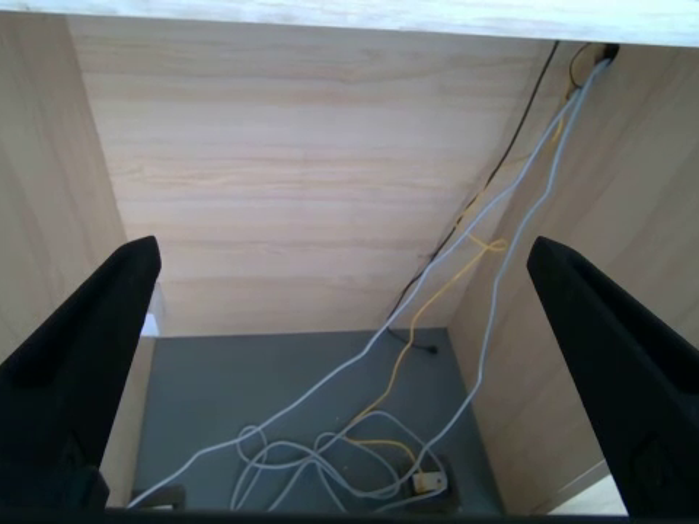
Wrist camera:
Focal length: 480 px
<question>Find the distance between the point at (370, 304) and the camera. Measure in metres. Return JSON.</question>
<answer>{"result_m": 1.104}</answer>
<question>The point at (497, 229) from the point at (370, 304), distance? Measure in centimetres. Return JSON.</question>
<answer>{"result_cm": 31.2}</answer>
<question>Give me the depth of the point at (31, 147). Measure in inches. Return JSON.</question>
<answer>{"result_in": 18.8}</answer>
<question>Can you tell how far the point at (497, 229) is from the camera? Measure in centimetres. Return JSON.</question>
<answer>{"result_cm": 97.8}</answer>
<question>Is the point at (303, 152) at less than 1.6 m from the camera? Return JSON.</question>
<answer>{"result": true}</answer>
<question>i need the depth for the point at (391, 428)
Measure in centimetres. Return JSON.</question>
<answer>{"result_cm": 102.6}</answer>
